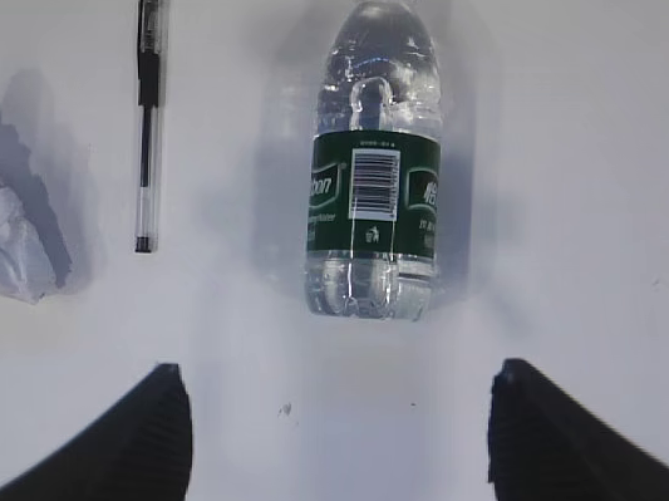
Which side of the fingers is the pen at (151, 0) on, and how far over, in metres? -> I'd say 0.098 m to the left.
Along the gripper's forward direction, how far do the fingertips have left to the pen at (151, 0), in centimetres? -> 28.0 cm in the pointing direction.
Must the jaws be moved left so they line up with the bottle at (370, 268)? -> No.
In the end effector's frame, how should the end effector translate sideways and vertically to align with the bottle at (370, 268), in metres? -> You'd move 0.018 m to the right and 0.043 m down.
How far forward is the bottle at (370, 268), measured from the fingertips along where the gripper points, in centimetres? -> About 13.6 cm, forward only.
